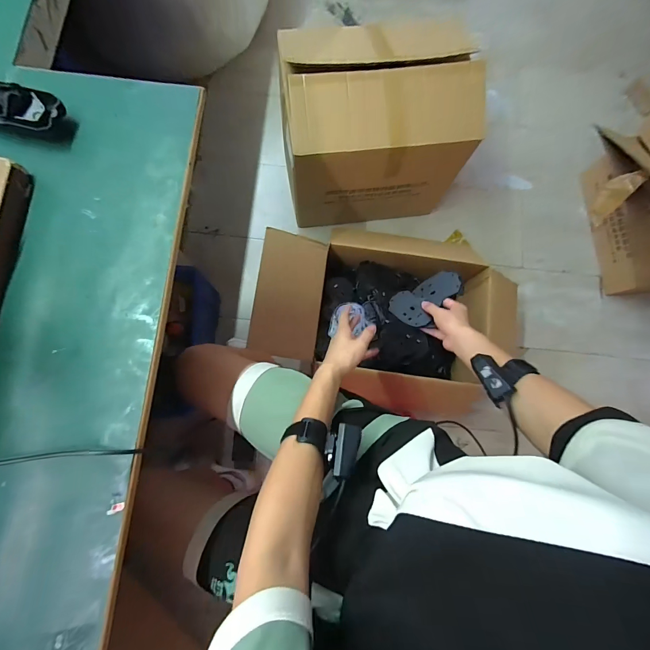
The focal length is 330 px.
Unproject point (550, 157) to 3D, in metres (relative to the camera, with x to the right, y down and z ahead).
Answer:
(0.899, -0.668, 1.321)

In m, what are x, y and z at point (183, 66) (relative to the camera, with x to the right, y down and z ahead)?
(-0.489, -0.895, 1.145)

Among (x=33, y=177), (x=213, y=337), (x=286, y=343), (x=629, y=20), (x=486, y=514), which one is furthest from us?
(x=629, y=20)

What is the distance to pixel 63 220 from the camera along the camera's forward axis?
0.400 metres

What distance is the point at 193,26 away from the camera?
108.3 centimetres

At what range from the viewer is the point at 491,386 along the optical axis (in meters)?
0.461

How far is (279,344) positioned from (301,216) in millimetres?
514

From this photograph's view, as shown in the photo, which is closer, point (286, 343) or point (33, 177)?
point (33, 177)

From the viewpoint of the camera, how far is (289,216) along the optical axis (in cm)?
120.2

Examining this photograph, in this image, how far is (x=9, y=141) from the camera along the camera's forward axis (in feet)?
1.377

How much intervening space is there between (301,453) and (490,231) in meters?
1.224

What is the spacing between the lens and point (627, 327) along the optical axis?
1.378 metres

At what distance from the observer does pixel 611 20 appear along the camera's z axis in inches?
52.92

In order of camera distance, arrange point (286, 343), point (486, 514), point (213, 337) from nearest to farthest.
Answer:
1. point (486, 514)
2. point (286, 343)
3. point (213, 337)

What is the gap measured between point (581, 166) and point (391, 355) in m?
1.096

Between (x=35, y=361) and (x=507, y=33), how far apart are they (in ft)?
6.873

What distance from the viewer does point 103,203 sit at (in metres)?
0.410

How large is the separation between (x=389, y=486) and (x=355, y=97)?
0.856 m

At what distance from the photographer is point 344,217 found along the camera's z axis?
3.801ft

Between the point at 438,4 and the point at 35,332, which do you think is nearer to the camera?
the point at 35,332

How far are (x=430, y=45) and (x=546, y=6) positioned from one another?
43.72 inches

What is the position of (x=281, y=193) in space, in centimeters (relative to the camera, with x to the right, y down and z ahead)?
(-15.9, -48.4, 121.6)
